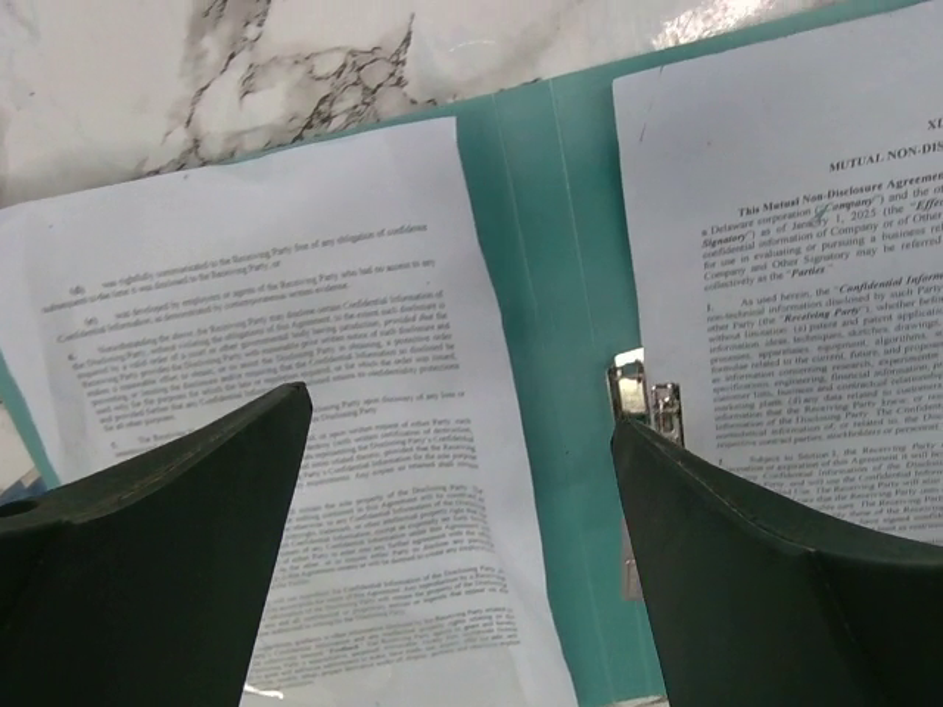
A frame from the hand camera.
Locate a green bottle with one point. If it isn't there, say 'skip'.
skip
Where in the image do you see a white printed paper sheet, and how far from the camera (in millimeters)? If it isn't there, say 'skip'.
<796, 265>, 210 millimeters
